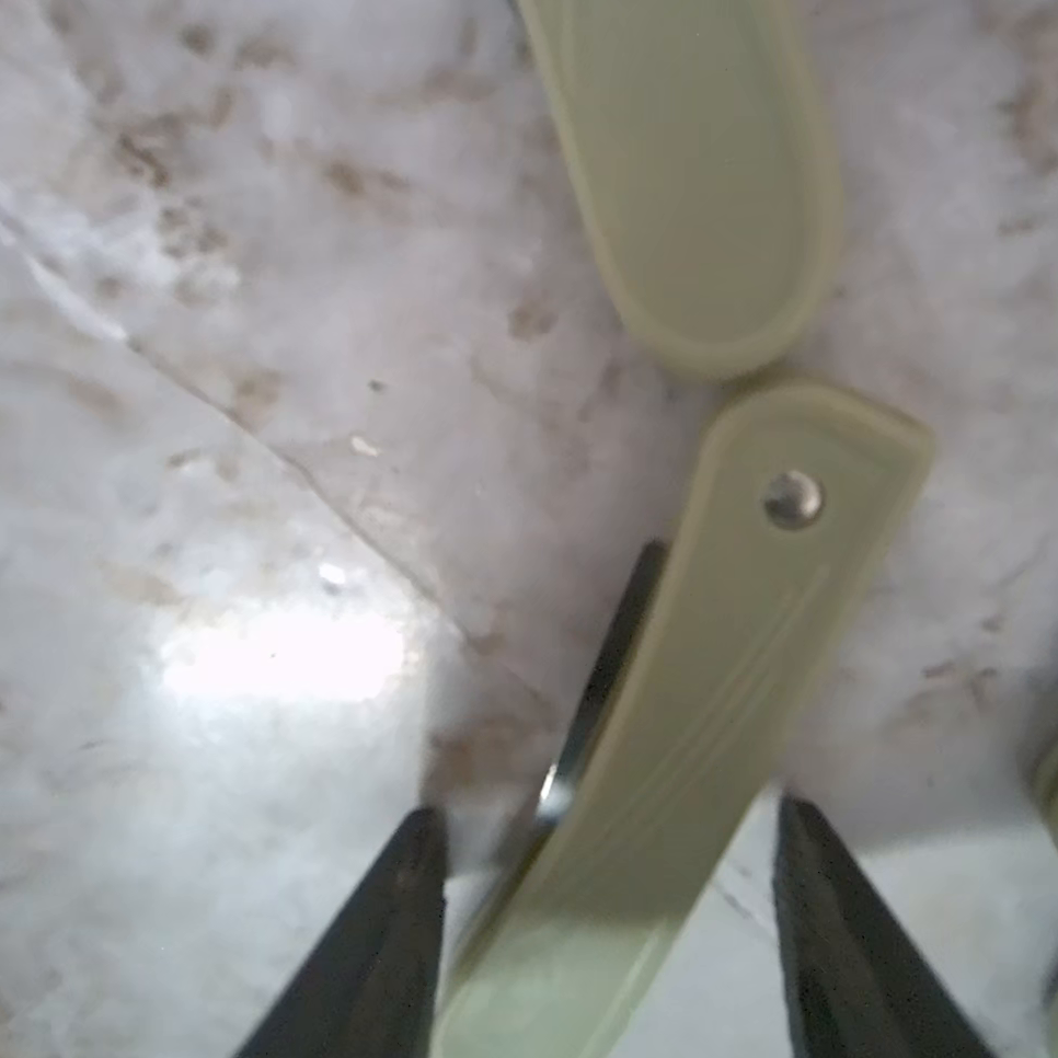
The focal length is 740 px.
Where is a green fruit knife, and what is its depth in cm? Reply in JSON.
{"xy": [713, 683], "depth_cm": 7.8}
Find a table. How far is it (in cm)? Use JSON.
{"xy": [34, 344], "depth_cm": 7.6}
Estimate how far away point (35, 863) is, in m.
0.10
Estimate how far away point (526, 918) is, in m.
0.09
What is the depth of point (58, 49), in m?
0.07
